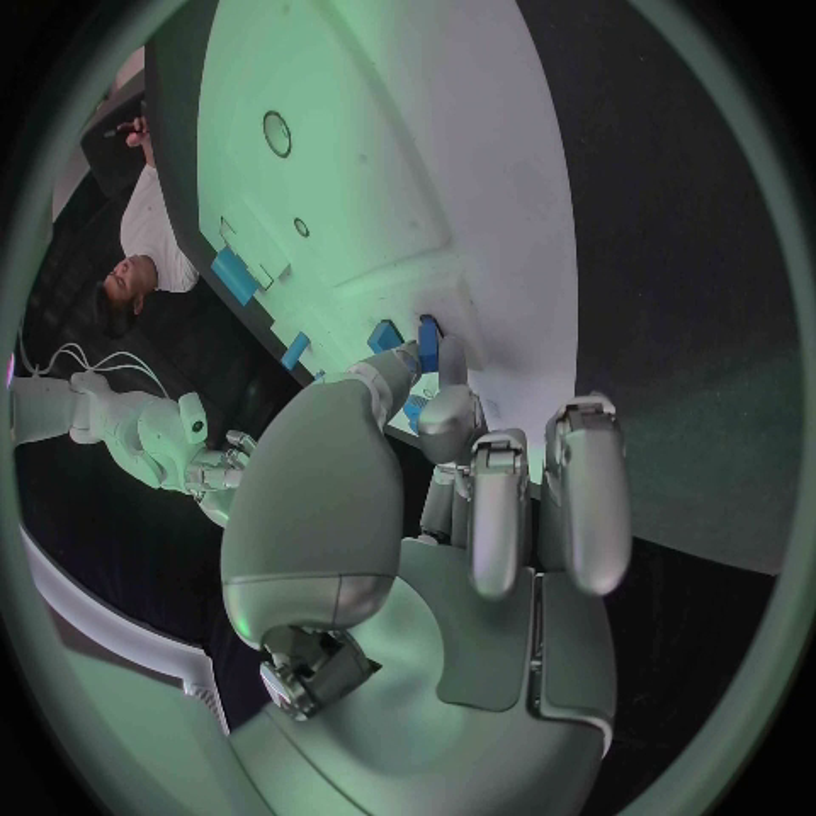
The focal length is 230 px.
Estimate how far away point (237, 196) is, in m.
0.12
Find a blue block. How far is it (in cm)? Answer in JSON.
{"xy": [383, 339], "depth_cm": 14.8}
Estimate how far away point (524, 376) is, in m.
0.13
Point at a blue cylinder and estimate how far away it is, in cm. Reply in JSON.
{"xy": [301, 340], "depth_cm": 24.8}
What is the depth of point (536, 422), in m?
0.16
